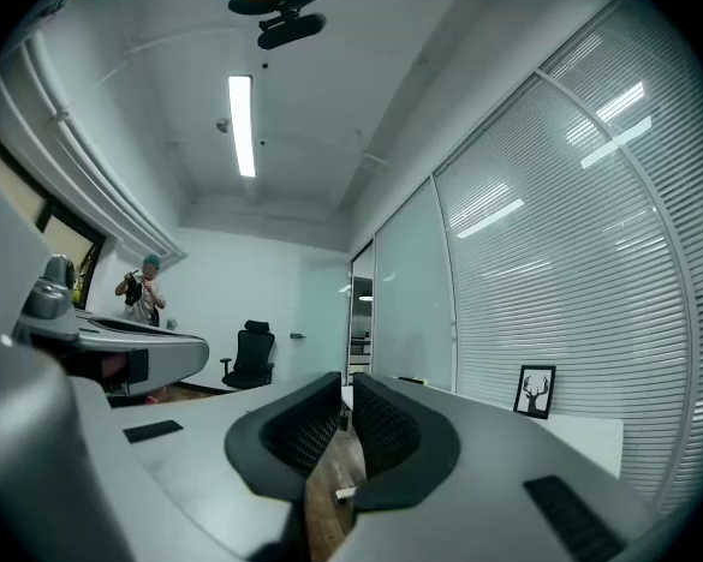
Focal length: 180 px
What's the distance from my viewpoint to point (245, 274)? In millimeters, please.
approx. 2584 millimeters
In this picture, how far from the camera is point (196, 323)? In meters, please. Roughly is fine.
approx. 2.18 meters
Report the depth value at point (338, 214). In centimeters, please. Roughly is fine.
approx. 336 centimeters
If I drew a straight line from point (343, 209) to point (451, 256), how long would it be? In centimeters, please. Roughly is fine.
approx. 274 centimeters
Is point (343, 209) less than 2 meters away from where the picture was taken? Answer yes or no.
no
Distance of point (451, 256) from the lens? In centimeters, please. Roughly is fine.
approx. 110 centimeters
